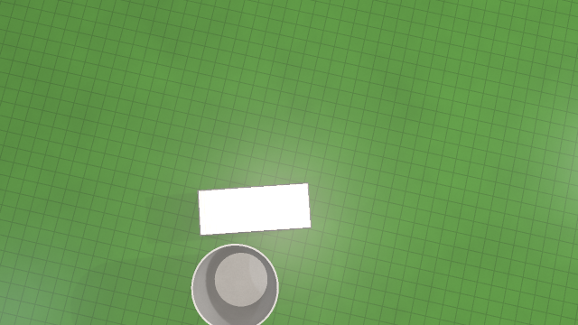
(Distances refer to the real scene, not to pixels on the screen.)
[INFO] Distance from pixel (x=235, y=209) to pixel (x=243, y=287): 0.053 meters
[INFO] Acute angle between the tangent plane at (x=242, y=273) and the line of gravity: 90°
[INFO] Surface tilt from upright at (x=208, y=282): 11°
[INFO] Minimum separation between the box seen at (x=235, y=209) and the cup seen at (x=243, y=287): 0.008 meters
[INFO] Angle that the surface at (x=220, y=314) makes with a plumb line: 10°
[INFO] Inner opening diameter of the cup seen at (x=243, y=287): 0.048 meters
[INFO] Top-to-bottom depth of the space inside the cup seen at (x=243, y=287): 0.042 meters
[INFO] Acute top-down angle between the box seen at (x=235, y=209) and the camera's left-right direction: 4°
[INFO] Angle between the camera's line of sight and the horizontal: 84°
